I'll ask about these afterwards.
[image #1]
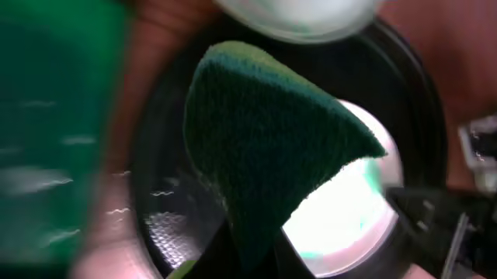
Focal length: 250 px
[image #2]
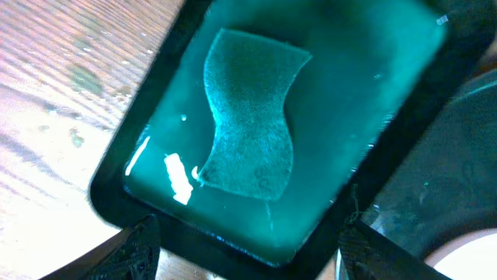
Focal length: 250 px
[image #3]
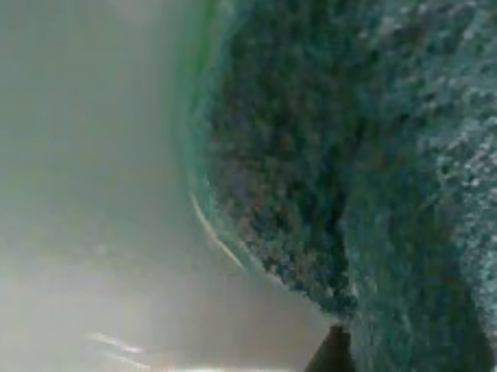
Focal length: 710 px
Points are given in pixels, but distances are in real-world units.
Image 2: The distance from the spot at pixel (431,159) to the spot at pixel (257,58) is 7.1 inches.
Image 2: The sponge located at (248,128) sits 7.3 inches from the camera.
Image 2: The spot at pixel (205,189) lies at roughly 8.7 inches from the camera.
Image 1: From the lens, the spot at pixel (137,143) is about 9.1 inches away.
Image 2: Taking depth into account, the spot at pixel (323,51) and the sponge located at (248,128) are 3.4 inches apart.
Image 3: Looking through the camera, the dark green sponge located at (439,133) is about 2.9 inches away.
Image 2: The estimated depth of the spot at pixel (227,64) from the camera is 7.0 inches.
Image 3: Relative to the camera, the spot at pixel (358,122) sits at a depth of 3.0 inches.
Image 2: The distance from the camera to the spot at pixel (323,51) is 7.9 inches.
